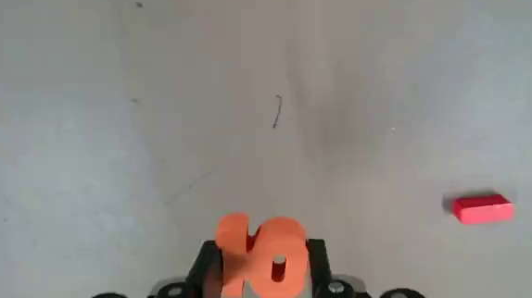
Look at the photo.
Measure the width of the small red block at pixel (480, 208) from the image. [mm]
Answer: approximately 16 mm
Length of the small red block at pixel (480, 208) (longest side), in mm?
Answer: approximately 35 mm
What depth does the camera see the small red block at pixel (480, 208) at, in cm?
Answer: approximately 21.9 cm
